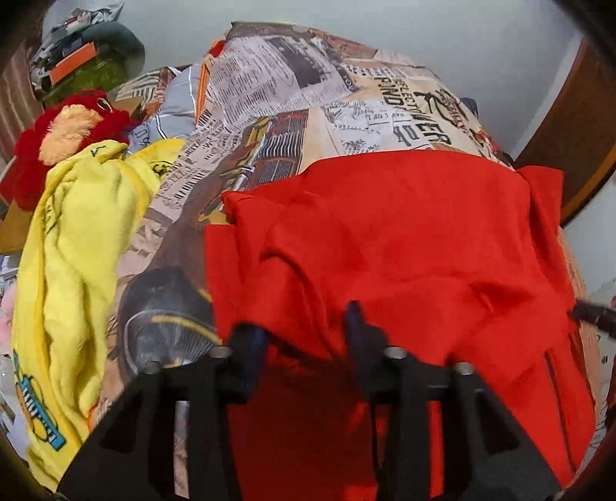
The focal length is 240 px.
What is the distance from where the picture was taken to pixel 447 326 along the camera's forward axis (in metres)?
0.115

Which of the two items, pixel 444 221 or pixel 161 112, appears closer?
pixel 444 221

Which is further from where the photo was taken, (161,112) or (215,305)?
(161,112)

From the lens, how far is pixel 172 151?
282 mm

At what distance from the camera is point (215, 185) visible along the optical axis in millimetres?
252

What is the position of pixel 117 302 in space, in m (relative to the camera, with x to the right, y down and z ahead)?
(-0.150, 0.043, 0.137)

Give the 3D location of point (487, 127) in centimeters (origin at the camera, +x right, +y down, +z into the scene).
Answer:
(141.7, -95.5, 129.0)

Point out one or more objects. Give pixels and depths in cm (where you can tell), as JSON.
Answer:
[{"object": "red plush toy", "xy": [57, 134]}, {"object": "red garment", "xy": [404, 238], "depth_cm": 15.4}, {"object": "newspaper-print bedsheet", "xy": [308, 96], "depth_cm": 38.2}, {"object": "yellow garment", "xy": [76, 251]}]

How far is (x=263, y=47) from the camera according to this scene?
0.342 metres

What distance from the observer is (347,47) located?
454mm

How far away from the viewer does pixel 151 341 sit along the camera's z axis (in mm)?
128

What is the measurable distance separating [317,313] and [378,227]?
0.076m

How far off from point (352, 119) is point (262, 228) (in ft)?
0.810

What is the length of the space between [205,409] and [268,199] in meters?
0.165

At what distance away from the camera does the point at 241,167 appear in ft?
0.905

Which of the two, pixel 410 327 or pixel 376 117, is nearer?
pixel 410 327

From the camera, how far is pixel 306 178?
0.200 m

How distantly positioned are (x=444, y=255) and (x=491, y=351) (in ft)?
0.245
